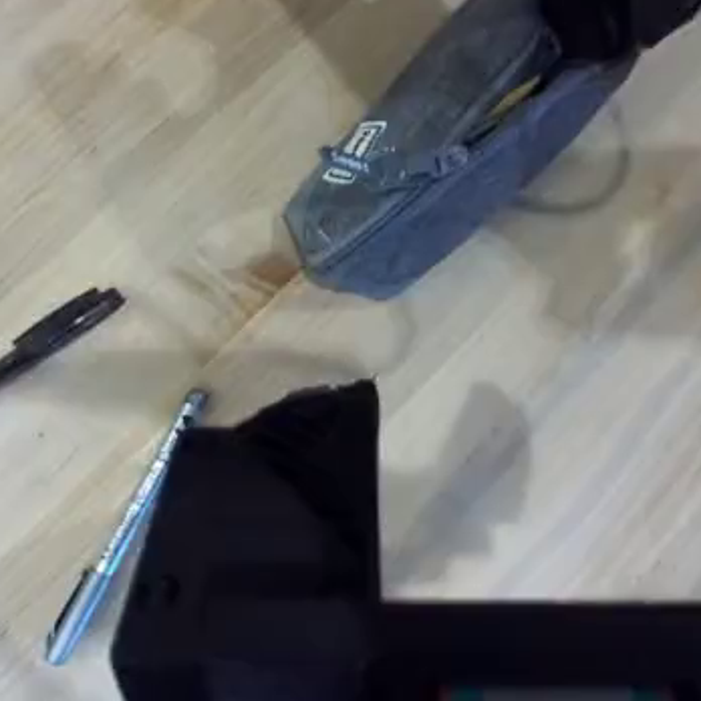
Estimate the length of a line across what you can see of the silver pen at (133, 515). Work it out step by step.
Physical span ≈ 14.4 cm
Edges: (50, 661), (206, 390)
Span in the image = √((206 - 50)² + (661 - 390)²) = 313 px
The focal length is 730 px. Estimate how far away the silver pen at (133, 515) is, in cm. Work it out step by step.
Distance from the camera = focal length · physical span / span in the image = 730 · 14.4 / 313 = 33.6 cm
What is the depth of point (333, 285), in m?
0.37
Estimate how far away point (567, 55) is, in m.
0.36
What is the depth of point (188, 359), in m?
0.38
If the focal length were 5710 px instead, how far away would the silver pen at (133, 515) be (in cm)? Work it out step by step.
Distance from the camera = focal length · physical span / span in the image = 5710 · 14.4 / 313 = 262.7 cm
